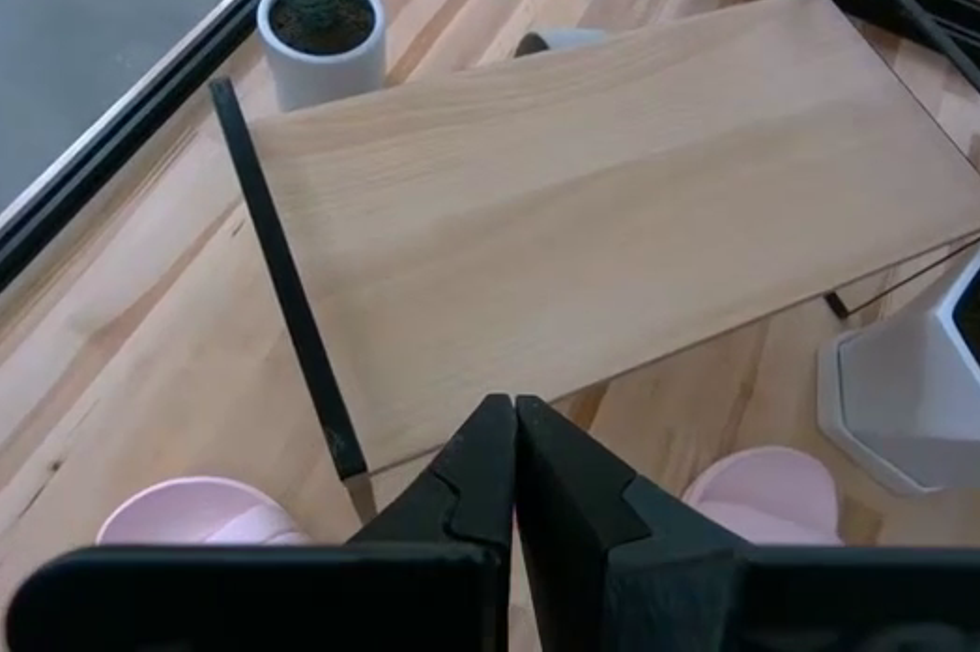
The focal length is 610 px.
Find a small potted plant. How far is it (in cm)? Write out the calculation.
Location: (320, 15)
Edge pixels: (265, 49), (384, 22)
Size in the image = √((384 − 265)² + (49 − 22)²) = 122 px
Actual size ≈ 9.0 cm
Distance = focal length × actual size / size in the image = 610 × 9.0 / 122 = 45.0 cm
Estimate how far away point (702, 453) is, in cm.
42.7
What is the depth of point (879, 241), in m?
0.331
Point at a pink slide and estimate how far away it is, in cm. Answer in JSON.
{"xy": [765, 492], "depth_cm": 40.0}
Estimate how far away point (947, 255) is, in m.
0.508
